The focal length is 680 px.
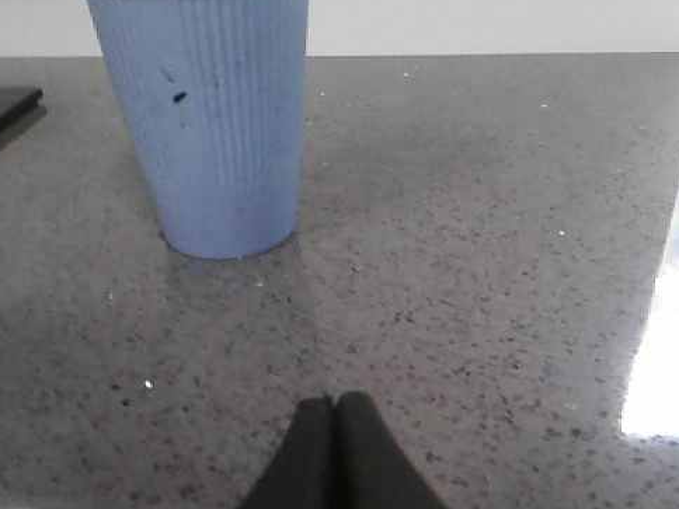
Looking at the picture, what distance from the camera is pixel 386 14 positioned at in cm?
52.4

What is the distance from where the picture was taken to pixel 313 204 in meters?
0.322

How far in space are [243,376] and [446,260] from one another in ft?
0.327

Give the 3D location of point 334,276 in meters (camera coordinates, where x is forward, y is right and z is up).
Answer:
(0.266, -0.002, -0.009)

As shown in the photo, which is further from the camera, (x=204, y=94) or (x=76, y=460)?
(x=204, y=94)

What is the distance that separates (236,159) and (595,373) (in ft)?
0.469

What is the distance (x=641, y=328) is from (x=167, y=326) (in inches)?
6.40

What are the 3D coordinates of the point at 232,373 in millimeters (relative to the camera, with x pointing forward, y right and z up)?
(219, -34, -38)

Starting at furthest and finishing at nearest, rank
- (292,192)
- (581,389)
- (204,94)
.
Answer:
(292,192) → (204,94) → (581,389)

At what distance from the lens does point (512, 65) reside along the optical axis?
1.628ft

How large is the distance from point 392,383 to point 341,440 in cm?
11.7

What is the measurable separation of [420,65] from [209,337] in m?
0.336

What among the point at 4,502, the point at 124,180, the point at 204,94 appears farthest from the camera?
the point at 124,180

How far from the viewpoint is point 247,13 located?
0.224 meters

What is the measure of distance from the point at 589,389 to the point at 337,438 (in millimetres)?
133

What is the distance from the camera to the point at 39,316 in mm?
249

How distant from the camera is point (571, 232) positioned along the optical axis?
292 mm

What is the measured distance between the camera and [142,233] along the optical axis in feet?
0.987

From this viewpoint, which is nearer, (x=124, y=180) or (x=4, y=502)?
(x=4, y=502)

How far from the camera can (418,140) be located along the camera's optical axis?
1.273 feet

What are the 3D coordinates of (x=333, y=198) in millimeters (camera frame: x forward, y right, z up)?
(326, -3, 27)

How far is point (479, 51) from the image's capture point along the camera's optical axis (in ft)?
1.745

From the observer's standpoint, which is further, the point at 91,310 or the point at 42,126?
the point at 42,126
